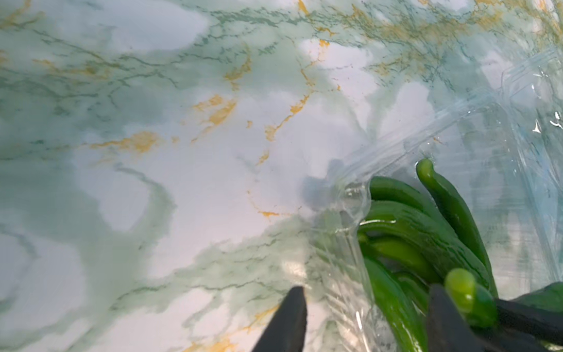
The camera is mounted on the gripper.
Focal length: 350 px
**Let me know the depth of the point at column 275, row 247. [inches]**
7.0 in.

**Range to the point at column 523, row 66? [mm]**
282 mm.

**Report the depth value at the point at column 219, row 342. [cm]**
16.7 cm.

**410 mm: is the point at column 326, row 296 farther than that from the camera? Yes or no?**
No.

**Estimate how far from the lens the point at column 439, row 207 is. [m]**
0.205 m.

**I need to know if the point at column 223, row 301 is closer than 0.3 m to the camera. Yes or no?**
Yes.

